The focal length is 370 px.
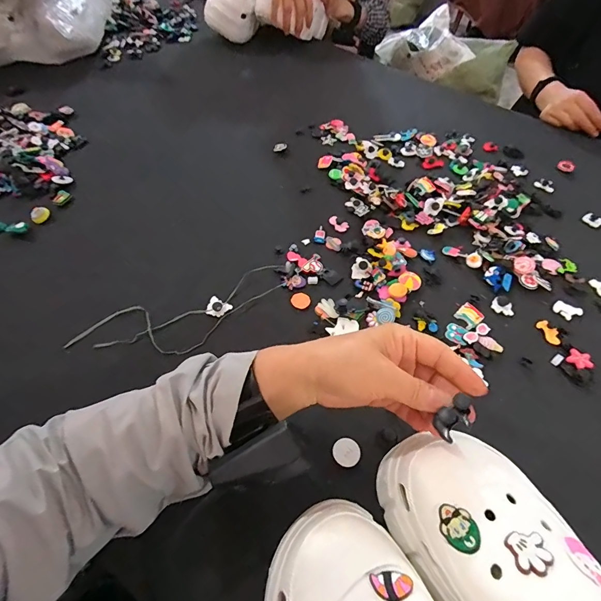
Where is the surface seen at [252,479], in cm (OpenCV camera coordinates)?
(-3.3, 12.4, 25.4)

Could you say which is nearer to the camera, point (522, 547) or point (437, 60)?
point (522, 547)

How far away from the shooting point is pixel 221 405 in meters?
0.261

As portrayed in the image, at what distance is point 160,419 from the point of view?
10.33 inches

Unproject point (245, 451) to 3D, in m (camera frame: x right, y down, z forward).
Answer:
(-0.039, 0.108, 0.261)

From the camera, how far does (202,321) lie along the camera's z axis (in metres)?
0.423

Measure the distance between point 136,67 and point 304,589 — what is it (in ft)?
3.109

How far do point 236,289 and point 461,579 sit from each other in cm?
34.0

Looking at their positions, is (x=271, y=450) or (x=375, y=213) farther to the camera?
(x=375, y=213)

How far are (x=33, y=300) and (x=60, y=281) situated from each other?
8.2 cm

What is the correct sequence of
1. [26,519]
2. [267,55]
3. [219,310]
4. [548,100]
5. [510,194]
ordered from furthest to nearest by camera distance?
[267,55], [548,100], [510,194], [219,310], [26,519]

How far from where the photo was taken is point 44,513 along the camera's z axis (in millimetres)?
230

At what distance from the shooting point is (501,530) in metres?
0.238

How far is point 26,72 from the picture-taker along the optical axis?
0.769 metres

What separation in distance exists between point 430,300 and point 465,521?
0.870ft

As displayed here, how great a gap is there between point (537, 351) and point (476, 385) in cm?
21.4

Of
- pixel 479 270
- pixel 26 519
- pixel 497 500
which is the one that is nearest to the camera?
pixel 26 519

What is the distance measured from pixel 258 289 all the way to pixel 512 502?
31.9cm

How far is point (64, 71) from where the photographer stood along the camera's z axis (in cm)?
78.1

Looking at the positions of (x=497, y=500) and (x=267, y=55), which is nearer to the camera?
(x=497, y=500)

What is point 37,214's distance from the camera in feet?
1.658

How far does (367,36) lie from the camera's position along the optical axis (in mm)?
1036

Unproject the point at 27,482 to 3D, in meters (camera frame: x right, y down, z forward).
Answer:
(-0.172, 0.114, 0.231)
